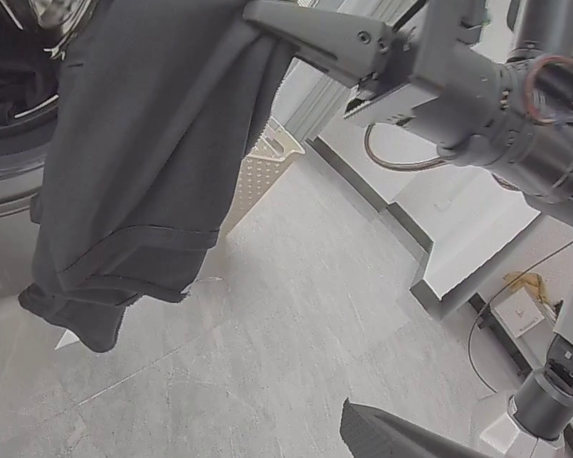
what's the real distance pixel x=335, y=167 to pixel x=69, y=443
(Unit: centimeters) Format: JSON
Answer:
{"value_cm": 244.4}
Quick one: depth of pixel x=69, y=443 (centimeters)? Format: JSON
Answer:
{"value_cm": 43.0}
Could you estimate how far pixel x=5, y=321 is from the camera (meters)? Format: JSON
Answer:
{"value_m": 0.472}
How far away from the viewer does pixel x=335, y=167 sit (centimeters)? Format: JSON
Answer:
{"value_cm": 266.3}
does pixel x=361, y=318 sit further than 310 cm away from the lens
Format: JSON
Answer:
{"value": false}
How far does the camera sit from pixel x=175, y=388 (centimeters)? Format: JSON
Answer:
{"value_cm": 63.5}
